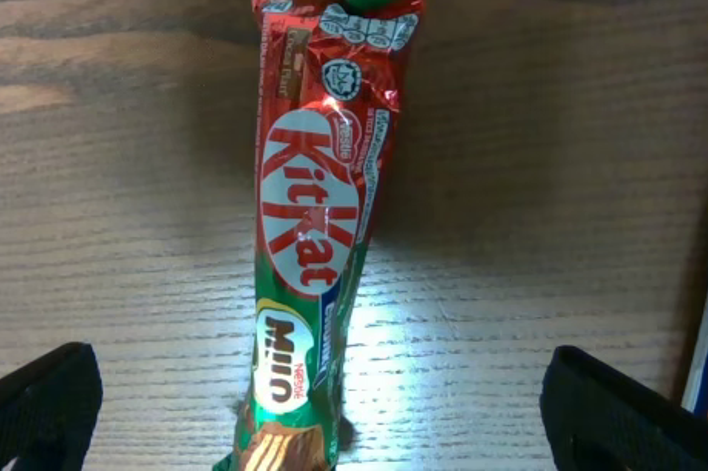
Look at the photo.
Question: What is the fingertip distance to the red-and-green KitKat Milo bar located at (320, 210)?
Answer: ~3.3cm

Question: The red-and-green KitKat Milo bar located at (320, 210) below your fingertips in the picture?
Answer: no

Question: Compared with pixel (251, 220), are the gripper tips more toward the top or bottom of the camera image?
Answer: bottom

